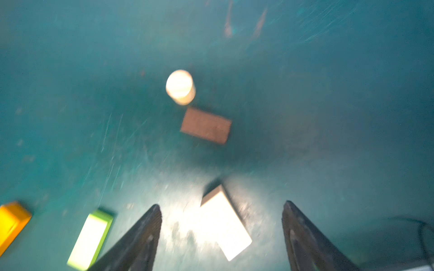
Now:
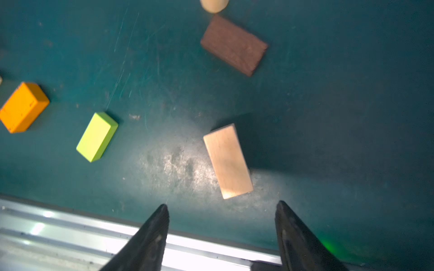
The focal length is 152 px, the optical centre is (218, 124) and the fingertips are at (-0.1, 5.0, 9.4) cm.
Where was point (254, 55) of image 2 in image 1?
[224, 130]
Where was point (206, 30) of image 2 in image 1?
[183, 119]
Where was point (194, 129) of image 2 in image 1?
[188, 200]
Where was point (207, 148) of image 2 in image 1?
[203, 214]
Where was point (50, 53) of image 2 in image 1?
[31, 168]
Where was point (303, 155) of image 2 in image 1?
[280, 193]
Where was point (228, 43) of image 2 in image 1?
[203, 126]
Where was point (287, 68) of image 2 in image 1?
[249, 132]
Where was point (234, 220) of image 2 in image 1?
out of view
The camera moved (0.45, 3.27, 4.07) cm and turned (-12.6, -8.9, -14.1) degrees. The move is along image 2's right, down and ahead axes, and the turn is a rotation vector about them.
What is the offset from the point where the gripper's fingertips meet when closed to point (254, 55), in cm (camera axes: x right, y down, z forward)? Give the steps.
In image 1: (224, 130)
Lens distortion: small, but non-square pixels can throw off triangulation
Estimated depth ~ 14.4 cm
Right of the camera ~ 3.5 cm
Down from the camera ~ -6.1 cm
From the fingertips = (right, down, depth) - fingertips = (3.5, -6.1, 14.4) - (-0.1, 5.0, 9.4) = (3.6, -11.1, 5.0) cm
Between the fingers? no
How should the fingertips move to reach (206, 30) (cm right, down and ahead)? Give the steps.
In image 1: (183, 119)
Lens distortion: small, but non-square pixels can throw off triangulation
Estimated depth ~ 14.8 cm
Right of the camera ~ -1.1 cm
Down from the camera ~ -8.5 cm
From the fingertips = (right, down, depth) - fingertips = (-1.1, -8.5, 14.8) - (-0.1, 5.0, 9.4) = (-1.0, -13.5, 5.4) cm
Between the fingers? no
